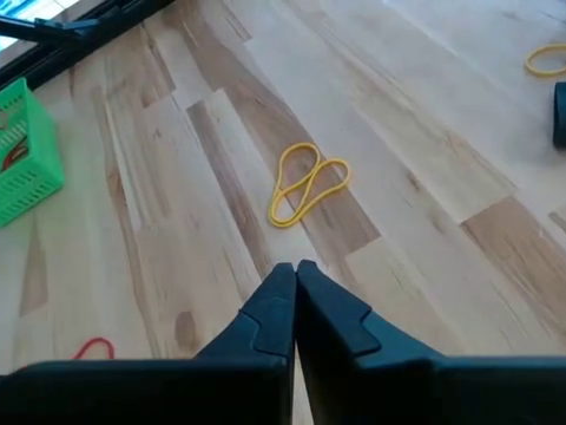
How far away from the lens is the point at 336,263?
0.861 feet

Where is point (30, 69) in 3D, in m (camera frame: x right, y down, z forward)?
(-0.357, -0.202, 0.514)

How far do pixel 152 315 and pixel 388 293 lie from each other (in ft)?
0.565

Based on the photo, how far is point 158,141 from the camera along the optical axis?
38.1cm

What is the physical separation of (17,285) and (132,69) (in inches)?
11.11

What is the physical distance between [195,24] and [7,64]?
30.3cm

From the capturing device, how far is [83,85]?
483 millimetres

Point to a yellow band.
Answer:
(305,183)

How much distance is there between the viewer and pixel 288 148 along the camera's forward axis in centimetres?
32.5

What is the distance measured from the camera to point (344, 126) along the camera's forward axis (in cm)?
31.8

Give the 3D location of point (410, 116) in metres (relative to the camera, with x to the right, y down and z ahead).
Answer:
(0.099, -0.075, 0.304)

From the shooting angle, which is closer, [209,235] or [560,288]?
[560,288]

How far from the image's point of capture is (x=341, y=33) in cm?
37.6

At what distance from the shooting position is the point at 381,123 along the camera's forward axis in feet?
1.014

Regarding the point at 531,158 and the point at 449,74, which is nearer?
the point at 531,158

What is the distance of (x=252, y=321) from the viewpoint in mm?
68

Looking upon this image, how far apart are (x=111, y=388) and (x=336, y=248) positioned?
0.791 feet

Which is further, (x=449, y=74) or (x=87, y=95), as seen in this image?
(x=87, y=95)
